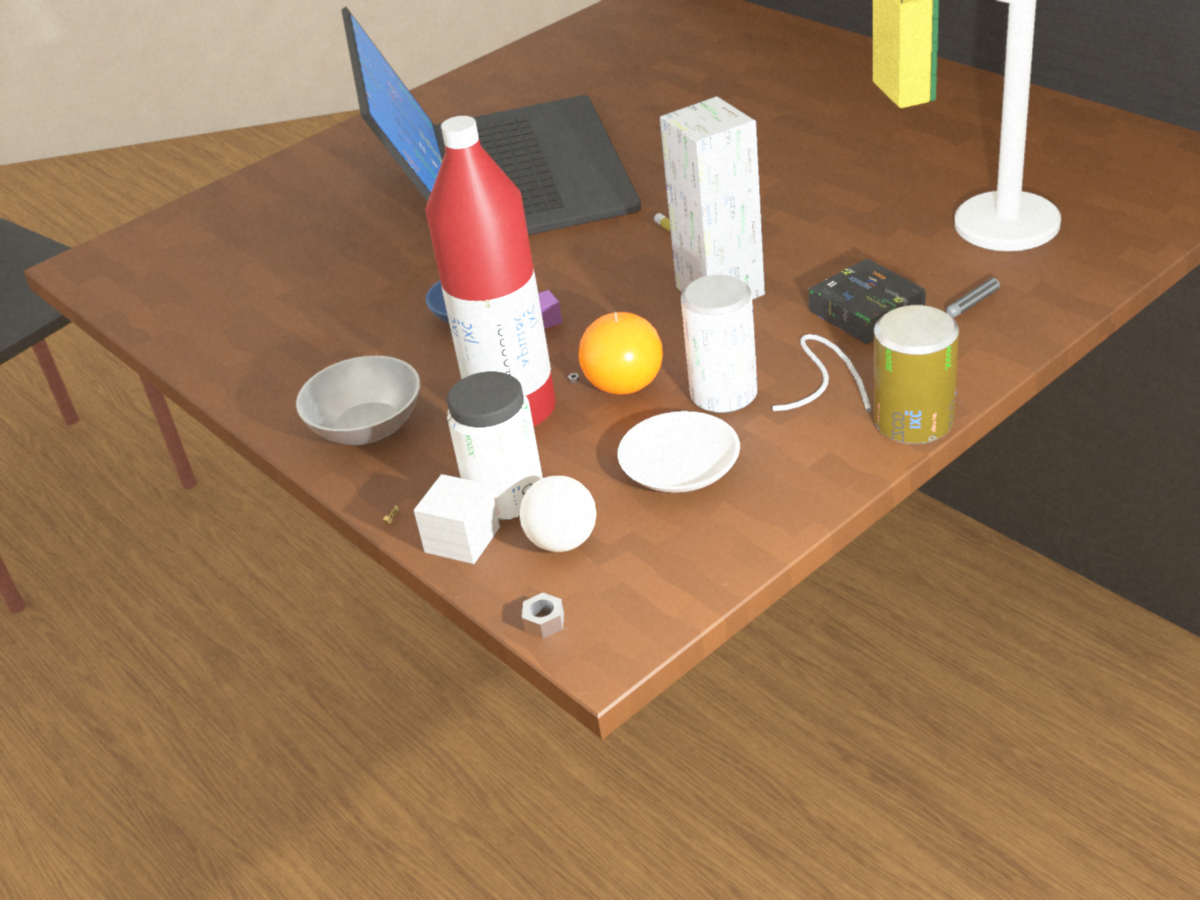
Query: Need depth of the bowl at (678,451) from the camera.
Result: The depth is 1.36m.
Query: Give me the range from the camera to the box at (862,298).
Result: 1.48m or so.
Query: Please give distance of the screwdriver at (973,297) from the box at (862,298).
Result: roughly 0.12m
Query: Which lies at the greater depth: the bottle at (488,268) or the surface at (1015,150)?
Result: The surface at (1015,150), by depth.
